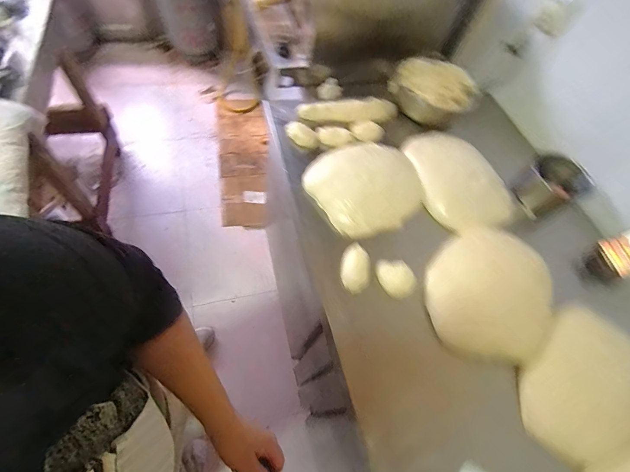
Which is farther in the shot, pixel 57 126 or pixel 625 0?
pixel 57 126

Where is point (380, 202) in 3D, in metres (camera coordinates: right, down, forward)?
(0.151, -0.078, 0.734)

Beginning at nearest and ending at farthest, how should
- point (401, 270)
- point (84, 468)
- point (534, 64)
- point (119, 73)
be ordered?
point (84, 468)
point (401, 270)
point (534, 64)
point (119, 73)

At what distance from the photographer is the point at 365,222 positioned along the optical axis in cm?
71.7

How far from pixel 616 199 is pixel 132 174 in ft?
6.828

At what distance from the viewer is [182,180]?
5.698 feet

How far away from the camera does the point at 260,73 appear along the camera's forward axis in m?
2.093

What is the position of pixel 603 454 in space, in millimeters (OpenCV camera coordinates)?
(516, 391, 565)

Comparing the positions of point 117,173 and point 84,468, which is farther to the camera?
point 117,173

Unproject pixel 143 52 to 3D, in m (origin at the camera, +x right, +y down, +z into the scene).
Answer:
(-1.217, -1.300, 2.238)

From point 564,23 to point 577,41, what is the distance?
267 mm

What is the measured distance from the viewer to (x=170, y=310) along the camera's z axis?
13.48 inches

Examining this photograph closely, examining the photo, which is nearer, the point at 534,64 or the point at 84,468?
the point at 84,468

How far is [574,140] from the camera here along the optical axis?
1143 millimetres

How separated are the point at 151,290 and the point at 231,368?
106.2cm

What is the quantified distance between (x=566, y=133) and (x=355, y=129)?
85.0 cm

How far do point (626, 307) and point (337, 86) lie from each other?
1106 mm

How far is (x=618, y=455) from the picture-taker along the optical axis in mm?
561

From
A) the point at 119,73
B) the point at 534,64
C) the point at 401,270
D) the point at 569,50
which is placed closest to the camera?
the point at 401,270

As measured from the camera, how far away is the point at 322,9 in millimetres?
1030

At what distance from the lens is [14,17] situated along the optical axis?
1068 millimetres

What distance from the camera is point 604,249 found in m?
0.827

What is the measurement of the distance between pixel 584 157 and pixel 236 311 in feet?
4.778
